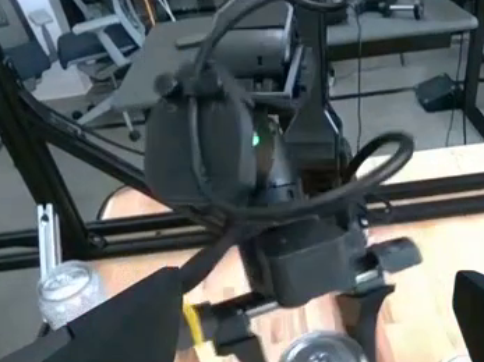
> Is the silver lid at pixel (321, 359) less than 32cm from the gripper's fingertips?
yes
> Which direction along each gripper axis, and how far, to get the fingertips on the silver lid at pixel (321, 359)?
right 1.2cm / down 14.5cm / forward 15.0cm
